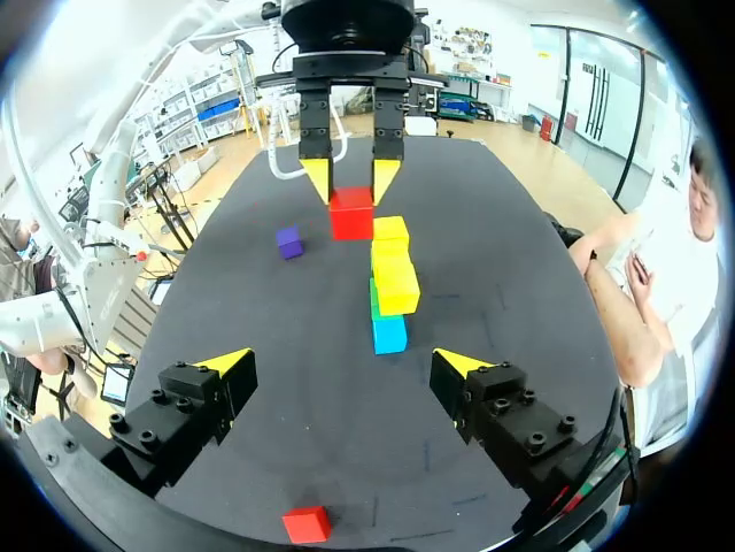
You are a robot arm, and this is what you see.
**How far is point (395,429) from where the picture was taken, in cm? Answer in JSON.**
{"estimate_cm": 18.3}

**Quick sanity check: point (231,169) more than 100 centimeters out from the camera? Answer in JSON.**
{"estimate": true}

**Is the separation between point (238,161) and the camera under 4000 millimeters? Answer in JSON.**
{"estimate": true}

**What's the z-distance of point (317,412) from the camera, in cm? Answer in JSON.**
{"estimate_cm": 20.1}

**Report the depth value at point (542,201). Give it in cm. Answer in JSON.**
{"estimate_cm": 166.3}

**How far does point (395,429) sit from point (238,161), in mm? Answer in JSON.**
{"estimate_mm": 3215}

